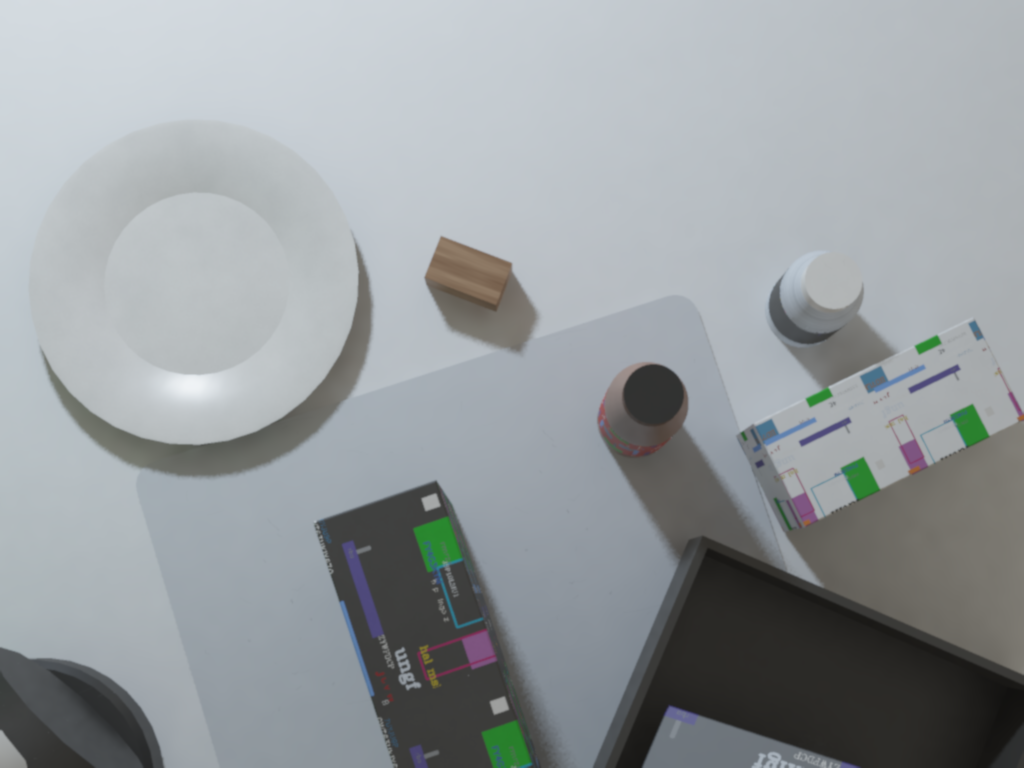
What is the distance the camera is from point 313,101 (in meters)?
1.048

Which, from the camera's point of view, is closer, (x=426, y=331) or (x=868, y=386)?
(x=868, y=386)

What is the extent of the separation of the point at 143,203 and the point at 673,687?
0.409 meters

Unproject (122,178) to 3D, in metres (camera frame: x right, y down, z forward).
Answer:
(-0.223, -0.118, 1.029)

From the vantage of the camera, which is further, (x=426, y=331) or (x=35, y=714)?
(x=426, y=331)

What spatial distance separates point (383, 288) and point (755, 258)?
0.215 m

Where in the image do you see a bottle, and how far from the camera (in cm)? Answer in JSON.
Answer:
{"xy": [642, 409], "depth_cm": 88.6}

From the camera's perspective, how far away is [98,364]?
1017mm

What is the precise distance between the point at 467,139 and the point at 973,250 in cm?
30.0

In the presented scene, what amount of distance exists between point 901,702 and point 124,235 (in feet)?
1.685

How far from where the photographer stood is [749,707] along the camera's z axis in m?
1.003

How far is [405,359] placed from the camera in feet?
3.381

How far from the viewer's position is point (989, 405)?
0.948 meters

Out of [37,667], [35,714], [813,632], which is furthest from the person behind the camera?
[813,632]

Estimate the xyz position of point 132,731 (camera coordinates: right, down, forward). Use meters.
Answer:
(-0.205, 0.188, 0.972)

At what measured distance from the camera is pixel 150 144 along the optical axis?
102.9 cm

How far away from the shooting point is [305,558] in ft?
3.332

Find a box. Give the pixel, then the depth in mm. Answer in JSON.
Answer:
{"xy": [880, 426], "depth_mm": 947}

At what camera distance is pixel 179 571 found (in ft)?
3.329
